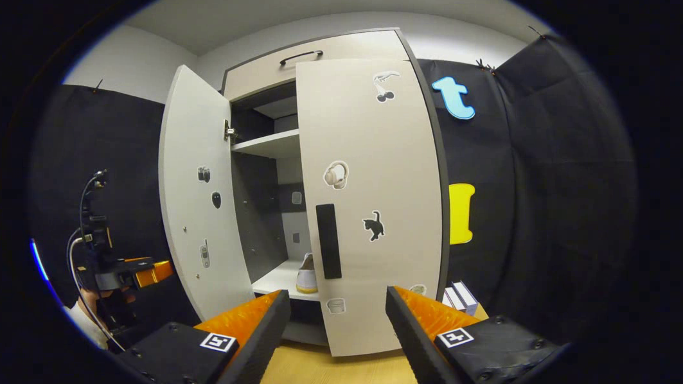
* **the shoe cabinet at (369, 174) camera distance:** 0.385 m
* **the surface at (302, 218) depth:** 0.758 m
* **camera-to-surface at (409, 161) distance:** 0.377 m
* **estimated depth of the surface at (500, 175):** 0.813 m
